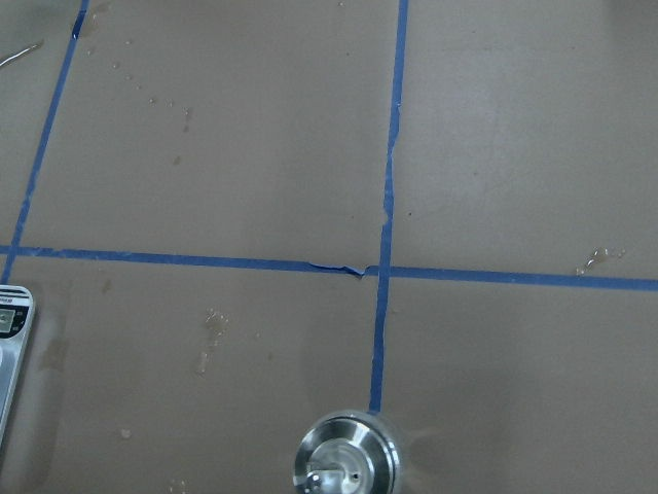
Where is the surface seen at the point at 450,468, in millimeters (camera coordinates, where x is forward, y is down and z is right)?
(380, 178, 96)

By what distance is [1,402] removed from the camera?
16.76 inches

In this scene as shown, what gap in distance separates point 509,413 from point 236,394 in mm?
231

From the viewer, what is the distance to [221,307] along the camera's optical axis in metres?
0.45

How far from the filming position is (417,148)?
0.47 m

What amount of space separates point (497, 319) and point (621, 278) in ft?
0.36

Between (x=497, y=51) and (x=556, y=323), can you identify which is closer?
(x=556, y=323)

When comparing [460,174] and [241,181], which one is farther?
[241,181]

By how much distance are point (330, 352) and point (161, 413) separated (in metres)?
0.16

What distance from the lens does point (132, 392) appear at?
0.44 metres

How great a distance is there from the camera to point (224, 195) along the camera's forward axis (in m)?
0.48

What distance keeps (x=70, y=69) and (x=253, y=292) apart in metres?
0.37

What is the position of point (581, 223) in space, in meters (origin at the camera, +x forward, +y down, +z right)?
(0.423, -0.019, 0.223)

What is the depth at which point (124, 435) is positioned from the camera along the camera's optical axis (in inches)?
16.75

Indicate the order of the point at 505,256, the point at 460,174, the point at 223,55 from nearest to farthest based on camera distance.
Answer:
1. the point at 505,256
2. the point at 460,174
3. the point at 223,55

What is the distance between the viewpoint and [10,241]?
0.51 metres

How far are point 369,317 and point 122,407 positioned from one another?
0.786 feet

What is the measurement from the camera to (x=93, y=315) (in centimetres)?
46.6

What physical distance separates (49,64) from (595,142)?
2.015 ft

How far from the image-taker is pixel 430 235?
0.44 meters

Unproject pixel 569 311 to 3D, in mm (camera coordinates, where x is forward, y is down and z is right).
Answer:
(402, 56, 202)

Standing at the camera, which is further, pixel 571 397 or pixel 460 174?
pixel 460 174

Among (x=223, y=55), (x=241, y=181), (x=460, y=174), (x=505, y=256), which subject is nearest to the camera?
(x=505, y=256)
